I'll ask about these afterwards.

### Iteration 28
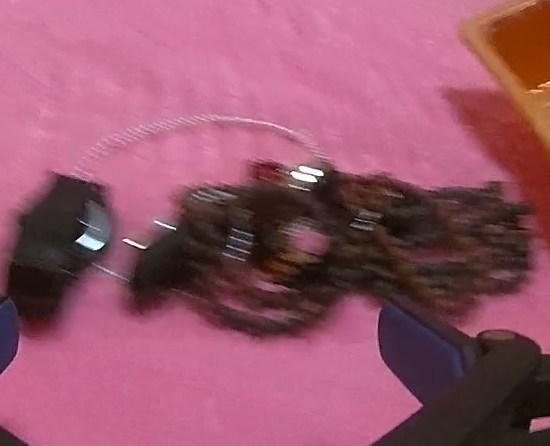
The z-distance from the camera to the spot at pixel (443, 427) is 7.4 cm.
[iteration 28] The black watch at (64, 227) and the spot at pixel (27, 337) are 4.3 cm apart.

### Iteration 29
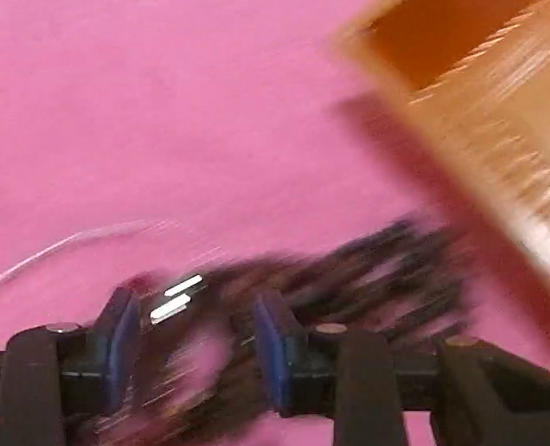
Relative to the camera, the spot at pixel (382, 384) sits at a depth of 8.6 cm.
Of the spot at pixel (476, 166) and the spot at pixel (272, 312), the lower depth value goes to the spot at pixel (272, 312).
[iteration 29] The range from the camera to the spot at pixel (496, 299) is 25.1 cm.

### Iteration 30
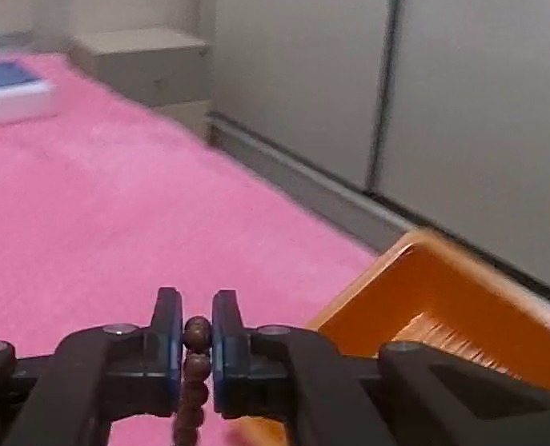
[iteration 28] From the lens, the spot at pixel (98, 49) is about 32.8 cm away.

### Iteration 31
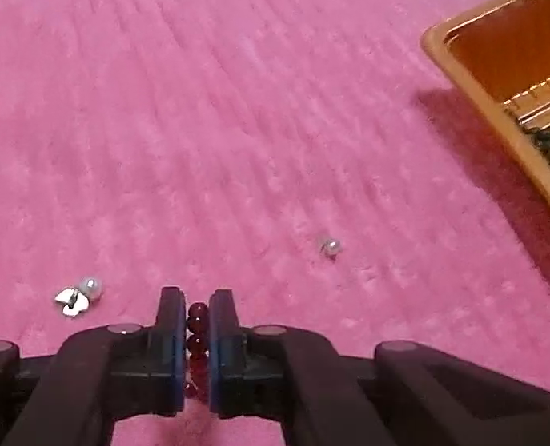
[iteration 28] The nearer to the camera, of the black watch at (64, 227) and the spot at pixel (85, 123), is the black watch at (64, 227).
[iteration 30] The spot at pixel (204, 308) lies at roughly 57.4 cm from the camera.
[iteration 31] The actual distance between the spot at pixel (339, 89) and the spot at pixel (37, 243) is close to 20.2 cm.
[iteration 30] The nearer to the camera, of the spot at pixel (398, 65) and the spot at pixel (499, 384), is the spot at pixel (499, 384).
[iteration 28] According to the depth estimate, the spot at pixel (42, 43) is 32.1 cm from the camera.
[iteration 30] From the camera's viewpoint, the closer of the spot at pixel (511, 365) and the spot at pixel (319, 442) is the spot at pixel (319, 442).
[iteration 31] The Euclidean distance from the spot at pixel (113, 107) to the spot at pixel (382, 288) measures 16.9 cm.
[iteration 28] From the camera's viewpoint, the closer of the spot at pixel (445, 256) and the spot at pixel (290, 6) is the spot at pixel (445, 256).
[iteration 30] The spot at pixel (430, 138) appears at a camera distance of 152.3 cm.
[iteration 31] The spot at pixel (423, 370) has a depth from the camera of 9.1 cm.
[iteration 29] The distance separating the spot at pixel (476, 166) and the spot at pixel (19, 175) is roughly 22.4 cm.
